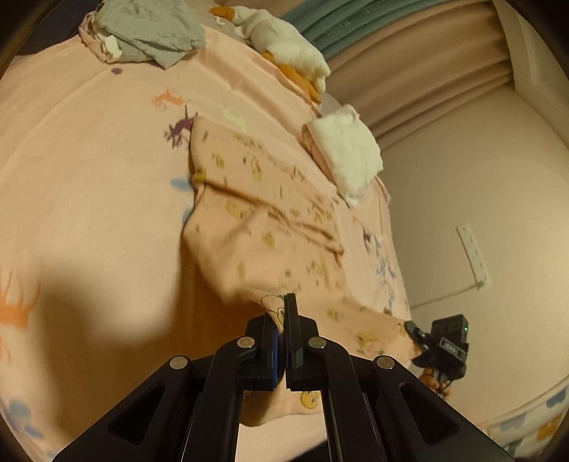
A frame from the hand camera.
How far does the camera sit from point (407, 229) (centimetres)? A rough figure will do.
129 centimetres

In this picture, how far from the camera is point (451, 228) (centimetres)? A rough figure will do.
108 centimetres

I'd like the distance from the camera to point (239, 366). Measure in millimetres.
67 millimetres

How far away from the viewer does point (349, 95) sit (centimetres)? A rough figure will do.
117 centimetres

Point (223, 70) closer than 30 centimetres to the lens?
no

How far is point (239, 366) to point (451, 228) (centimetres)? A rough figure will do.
147 centimetres

